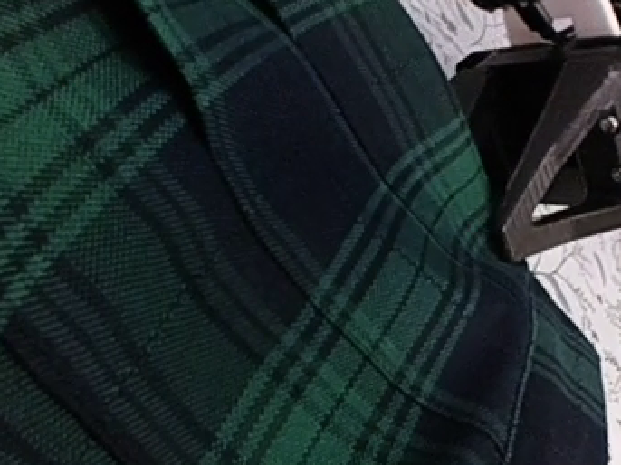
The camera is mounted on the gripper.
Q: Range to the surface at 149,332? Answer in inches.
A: 3.7 in.
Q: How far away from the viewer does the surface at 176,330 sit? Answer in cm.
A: 9.9 cm.
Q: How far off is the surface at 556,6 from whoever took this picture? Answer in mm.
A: 215 mm.
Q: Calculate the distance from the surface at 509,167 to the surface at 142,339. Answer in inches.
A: 7.4 in.
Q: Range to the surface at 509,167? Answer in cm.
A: 24.1 cm.
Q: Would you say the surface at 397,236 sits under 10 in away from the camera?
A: Yes.
